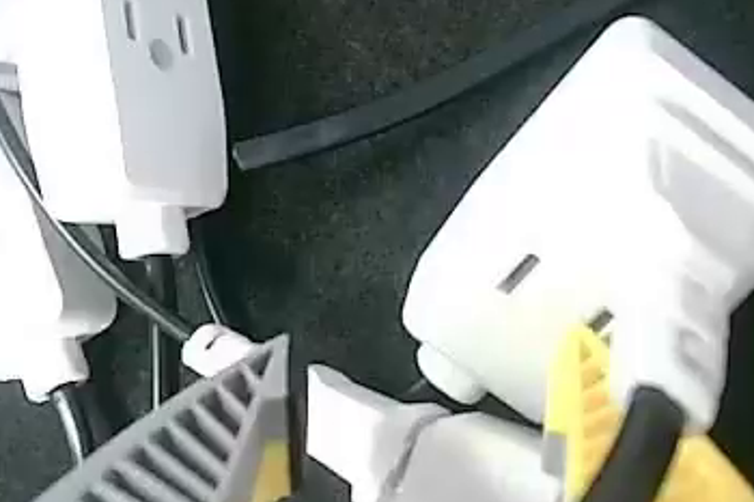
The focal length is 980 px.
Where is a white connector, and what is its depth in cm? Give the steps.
Location: (98, 16)
Endpoints: (22, 95), (215, 64)
Size in the image = √((215 − 22)² + (95 − 64)²) = 195 px
Actual size ≈ 3.1 cm
Distance = focal length × actual size / size in the image = 980 × 3.1 / 195 = 15.6 cm
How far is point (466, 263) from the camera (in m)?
0.128
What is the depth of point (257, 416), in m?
0.107
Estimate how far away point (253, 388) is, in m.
0.113
